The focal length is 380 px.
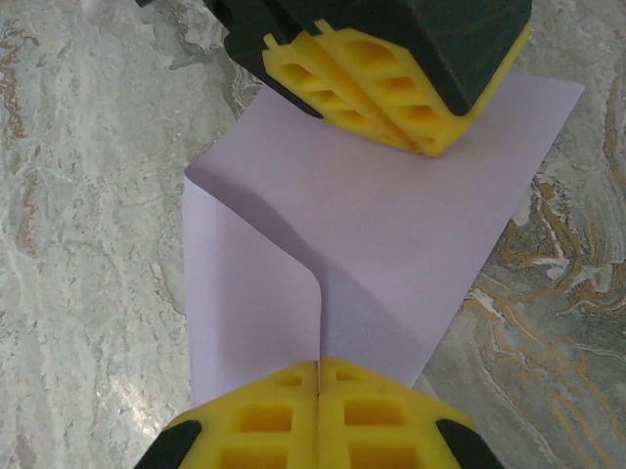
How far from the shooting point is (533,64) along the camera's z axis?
0.133 m

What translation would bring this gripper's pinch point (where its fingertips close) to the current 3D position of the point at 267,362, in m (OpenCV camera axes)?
(-0.014, 0.001, 0.016)

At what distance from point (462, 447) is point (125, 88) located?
16.8 cm

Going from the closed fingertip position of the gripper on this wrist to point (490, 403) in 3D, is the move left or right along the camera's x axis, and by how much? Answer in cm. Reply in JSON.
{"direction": "right", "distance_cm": 4.6}

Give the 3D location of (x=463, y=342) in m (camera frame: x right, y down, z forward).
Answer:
(0.042, 0.030, 0.107)

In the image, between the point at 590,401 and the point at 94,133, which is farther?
the point at 94,133

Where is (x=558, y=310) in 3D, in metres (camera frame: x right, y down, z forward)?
(0.069, 0.021, 0.107)

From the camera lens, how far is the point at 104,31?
0.552ft

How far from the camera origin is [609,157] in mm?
119

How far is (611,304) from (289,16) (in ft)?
0.373

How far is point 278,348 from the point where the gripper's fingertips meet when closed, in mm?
20

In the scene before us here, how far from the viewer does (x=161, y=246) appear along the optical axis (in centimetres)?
13.0

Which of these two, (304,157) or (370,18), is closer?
(370,18)

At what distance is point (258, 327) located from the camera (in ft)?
0.371

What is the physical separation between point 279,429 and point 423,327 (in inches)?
2.12

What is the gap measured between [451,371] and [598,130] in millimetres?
91

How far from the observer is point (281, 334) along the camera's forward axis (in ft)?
0.365

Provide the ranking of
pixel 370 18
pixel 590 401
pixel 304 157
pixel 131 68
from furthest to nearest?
pixel 131 68
pixel 304 157
pixel 590 401
pixel 370 18

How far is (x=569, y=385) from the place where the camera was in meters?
0.100

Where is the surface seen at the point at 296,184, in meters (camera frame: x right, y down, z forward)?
(-0.006, -0.017, 0.128)

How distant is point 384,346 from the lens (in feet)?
0.356

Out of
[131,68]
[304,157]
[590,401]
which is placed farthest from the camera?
[131,68]

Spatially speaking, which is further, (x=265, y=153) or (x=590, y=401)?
(x=265, y=153)

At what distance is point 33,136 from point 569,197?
0.652ft

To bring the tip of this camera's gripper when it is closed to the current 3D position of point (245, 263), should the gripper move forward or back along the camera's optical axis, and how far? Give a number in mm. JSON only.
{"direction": "forward", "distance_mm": 27}

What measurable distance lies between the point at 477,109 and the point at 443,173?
1.37 inches

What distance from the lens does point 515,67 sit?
0.438 ft
